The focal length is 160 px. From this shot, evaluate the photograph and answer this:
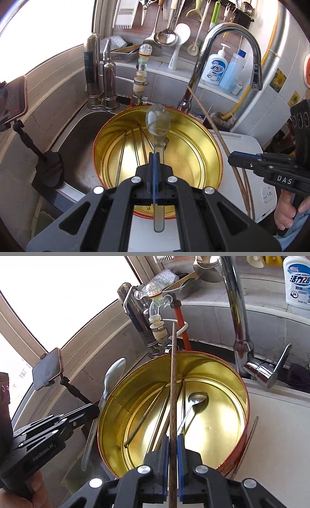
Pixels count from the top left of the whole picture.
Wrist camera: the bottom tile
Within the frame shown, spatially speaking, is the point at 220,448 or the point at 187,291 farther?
the point at 187,291

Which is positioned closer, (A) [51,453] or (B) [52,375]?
(A) [51,453]

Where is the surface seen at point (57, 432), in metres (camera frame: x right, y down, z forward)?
(-0.098, 0.045, 0.126)

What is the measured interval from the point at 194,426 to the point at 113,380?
177 millimetres

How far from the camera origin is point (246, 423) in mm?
160

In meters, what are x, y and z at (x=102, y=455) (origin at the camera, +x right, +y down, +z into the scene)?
(-0.092, 0.118, 0.229)

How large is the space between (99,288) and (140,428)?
1.710 ft

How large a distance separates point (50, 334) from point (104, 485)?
55.6 cm

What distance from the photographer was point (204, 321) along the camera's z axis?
1.473 ft

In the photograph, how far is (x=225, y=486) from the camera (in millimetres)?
52

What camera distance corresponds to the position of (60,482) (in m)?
0.496

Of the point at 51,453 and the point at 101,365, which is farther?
the point at 101,365

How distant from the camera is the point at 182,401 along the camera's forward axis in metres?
0.333

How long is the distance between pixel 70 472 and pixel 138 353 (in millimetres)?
578

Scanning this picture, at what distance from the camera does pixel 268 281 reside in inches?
11.43

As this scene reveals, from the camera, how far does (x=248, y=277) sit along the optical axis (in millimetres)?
330

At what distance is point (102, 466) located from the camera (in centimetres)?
38.8
